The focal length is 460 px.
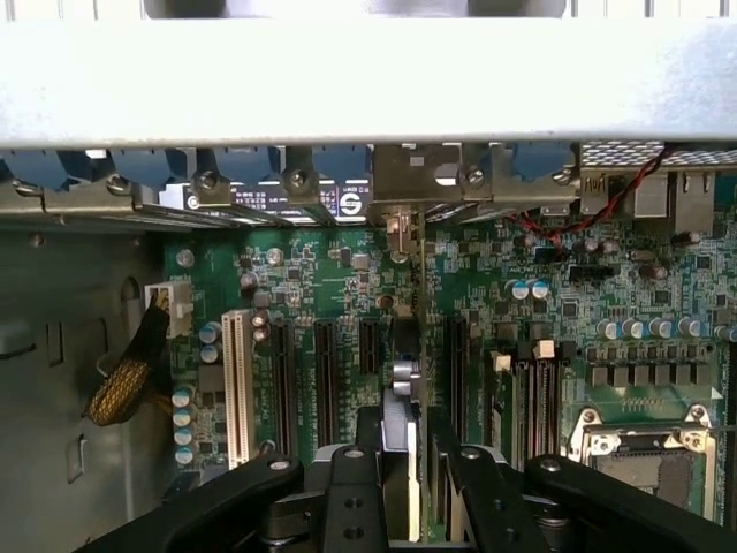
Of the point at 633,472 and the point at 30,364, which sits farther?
the point at 633,472

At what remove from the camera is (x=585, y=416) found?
22.1 centimetres

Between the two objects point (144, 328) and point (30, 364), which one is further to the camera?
point (144, 328)

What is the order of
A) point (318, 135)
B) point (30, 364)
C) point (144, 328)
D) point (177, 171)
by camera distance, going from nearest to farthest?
point (318, 135), point (177, 171), point (30, 364), point (144, 328)

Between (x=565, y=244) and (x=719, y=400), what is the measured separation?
0.370 ft

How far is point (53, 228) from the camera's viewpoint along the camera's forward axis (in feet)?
0.45

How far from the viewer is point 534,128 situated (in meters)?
0.06

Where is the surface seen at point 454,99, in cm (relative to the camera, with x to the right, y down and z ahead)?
(1.2, -2.5, 6.1)

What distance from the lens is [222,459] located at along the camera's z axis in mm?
217

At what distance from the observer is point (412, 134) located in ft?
0.20

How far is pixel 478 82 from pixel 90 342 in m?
0.17

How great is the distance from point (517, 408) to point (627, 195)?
10.8 centimetres

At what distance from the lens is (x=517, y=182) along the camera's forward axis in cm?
10.3

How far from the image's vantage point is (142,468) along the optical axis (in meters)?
0.20

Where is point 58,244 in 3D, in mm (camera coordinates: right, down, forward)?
(-102, -12, 147)

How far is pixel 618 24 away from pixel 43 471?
0.18 m

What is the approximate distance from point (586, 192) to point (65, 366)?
21.5cm

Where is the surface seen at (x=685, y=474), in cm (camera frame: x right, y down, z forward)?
(16.0, 9.7, 22.5)

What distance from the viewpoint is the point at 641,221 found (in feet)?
0.71

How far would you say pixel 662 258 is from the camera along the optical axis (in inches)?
8.60

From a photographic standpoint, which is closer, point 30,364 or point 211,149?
point 211,149

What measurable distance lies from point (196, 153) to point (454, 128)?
0.06m

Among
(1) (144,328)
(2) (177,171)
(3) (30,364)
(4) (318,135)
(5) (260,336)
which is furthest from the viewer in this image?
(5) (260,336)
